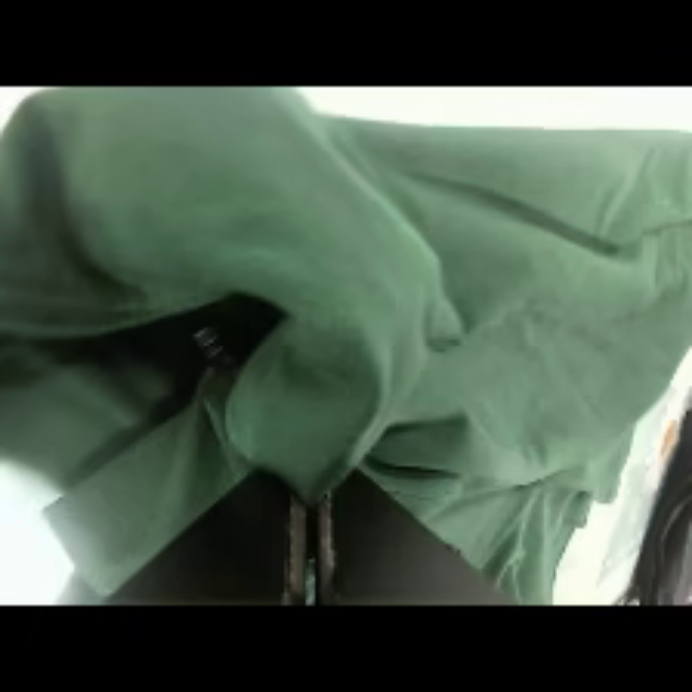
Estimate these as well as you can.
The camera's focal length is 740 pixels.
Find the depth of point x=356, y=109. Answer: approx. 228 mm
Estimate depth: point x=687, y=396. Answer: approx. 673 mm
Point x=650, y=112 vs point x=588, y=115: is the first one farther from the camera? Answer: yes
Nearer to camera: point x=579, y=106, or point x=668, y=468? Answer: point x=579, y=106
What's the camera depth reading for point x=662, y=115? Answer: approx. 432 mm
